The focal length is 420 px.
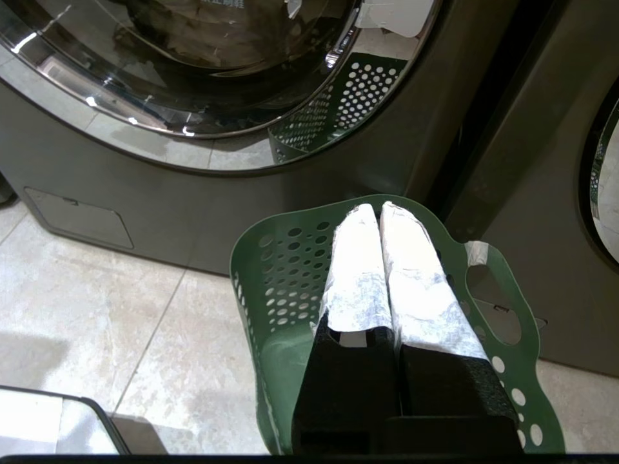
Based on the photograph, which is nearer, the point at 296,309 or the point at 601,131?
the point at 601,131

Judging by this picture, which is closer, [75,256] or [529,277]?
[529,277]

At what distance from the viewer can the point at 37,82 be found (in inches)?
19.81

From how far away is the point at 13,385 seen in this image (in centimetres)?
68.3

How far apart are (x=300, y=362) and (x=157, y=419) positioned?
0.238 m

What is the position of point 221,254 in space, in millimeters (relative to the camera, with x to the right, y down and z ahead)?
(-153, 40, 754)

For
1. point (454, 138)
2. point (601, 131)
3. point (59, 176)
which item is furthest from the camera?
point (59, 176)

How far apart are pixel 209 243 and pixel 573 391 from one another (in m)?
0.712

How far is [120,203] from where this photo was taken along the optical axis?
2.244ft

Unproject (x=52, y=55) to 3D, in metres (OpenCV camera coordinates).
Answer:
(-0.282, -0.194, 0.481)

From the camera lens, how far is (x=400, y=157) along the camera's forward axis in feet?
1.621

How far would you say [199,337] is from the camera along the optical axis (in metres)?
0.751

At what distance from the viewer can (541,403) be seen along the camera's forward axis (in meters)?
0.413

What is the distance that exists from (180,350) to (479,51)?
640mm

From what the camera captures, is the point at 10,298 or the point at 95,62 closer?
the point at 95,62

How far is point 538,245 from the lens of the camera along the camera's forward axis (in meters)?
0.515

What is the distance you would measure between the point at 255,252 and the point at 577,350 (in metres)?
0.588

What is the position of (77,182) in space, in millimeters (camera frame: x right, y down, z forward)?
(-354, -77, 667)

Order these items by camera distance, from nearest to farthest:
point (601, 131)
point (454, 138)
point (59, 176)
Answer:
point (601, 131)
point (454, 138)
point (59, 176)

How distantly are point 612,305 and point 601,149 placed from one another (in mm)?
305

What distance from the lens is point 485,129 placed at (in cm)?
45.7

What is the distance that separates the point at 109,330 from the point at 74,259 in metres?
0.171

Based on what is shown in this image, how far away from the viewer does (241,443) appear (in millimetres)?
653
